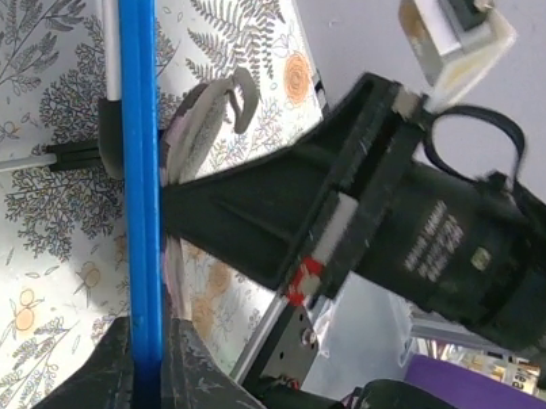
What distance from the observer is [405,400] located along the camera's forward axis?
39.2 centimetres

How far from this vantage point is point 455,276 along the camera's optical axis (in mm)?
244

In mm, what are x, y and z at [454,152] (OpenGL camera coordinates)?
(173, 49, -618)

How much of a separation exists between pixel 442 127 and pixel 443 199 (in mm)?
376

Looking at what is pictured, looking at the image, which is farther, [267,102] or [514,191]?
[267,102]

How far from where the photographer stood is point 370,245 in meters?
0.249

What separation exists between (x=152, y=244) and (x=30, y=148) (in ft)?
0.633

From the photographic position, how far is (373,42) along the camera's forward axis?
560mm

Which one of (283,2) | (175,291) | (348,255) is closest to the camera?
(348,255)

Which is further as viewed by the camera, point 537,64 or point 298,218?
point 537,64

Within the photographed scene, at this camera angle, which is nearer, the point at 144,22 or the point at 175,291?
the point at 144,22

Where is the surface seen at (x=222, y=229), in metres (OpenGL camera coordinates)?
(-0.024, -0.012, -0.271)

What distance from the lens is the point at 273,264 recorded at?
260 millimetres

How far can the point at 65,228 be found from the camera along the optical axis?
0.287m

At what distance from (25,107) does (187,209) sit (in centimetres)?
9.0

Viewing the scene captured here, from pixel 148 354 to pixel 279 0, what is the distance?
15.64 inches

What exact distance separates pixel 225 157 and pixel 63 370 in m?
0.184

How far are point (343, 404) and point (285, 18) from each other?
293 mm

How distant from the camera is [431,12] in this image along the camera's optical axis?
26.6 centimetres

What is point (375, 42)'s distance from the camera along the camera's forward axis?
560 mm

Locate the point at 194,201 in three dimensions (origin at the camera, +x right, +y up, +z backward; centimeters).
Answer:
(-3.8, 0.1, -27.6)

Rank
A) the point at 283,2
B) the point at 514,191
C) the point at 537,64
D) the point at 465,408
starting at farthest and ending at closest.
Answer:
the point at 465,408
the point at 537,64
the point at 283,2
the point at 514,191

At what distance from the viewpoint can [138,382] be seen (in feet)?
0.323
